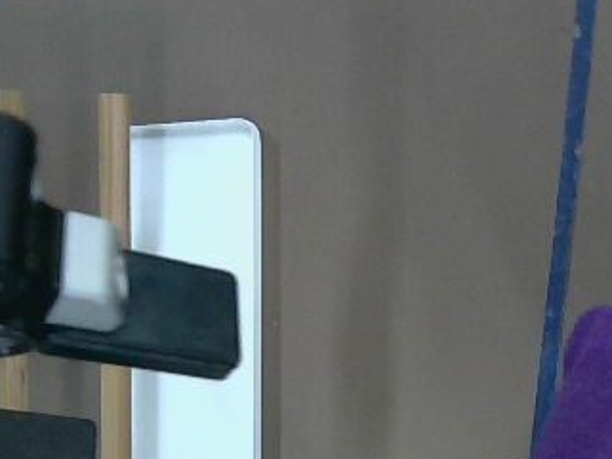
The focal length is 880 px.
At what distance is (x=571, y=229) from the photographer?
443 mm

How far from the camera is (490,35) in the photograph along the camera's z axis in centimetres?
46.5

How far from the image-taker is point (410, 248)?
481 millimetres

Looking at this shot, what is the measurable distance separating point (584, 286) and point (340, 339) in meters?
0.138

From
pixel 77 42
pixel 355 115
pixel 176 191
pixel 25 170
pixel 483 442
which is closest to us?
pixel 25 170

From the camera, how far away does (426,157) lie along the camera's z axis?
479 mm

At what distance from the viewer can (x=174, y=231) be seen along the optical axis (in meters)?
0.547

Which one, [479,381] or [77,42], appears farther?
[77,42]

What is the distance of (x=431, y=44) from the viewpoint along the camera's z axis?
480 mm

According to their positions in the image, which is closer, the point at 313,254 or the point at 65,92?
the point at 313,254

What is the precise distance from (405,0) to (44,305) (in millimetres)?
352

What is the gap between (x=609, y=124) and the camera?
1.433 feet

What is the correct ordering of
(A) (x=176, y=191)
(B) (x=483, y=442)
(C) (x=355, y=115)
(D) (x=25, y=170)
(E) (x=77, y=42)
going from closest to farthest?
(D) (x=25, y=170)
(B) (x=483, y=442)
(C) (x=355, y=115)
(A) (x=176, y=191)
(E) (x=77, y=42)

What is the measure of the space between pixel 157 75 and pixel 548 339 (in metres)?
0.286

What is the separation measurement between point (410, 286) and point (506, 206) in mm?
67

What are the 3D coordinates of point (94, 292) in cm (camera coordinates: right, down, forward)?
(-4.4, 1.3, 18.3)

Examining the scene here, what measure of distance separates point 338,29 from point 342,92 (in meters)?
0.035

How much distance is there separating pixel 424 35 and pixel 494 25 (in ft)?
0.126

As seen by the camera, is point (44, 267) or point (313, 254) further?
point (313, 254)

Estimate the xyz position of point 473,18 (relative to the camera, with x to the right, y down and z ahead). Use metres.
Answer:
(0.088, -0.110, 0.470)

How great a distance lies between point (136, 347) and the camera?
20.0 cm

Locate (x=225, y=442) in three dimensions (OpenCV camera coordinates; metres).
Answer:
(-0.048, 0.129, 0.525)

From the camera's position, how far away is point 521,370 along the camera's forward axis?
0.451 metres
